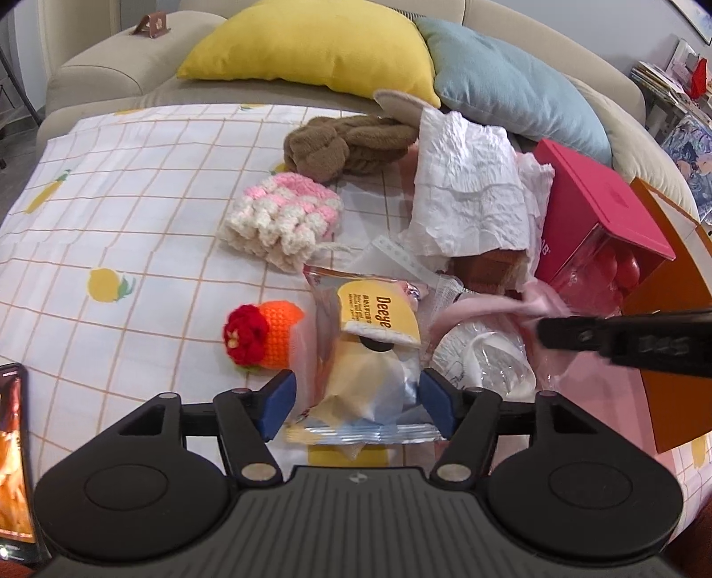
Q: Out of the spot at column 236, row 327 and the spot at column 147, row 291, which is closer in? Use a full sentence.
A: Between the spot at column 236, row 327 and the spot at column 147, row 291, the one closer to the camera is the spot at column 236, row 327.
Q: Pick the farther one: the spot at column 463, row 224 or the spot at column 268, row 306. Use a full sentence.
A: Of the spot at column 463, row 224 and the spot at column 268, row 306, the camera is farther from the spot at column 463, row 224.
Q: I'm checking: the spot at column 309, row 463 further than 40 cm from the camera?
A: no
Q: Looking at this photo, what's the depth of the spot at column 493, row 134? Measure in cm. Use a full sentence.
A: Relative to the camera, the spot at column 493, row 134 sits at a depth of 22.9 cm.
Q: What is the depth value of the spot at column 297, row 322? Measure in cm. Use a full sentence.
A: The camera sees the spot at column 297, row 322 at a depth of 17.0 cm.
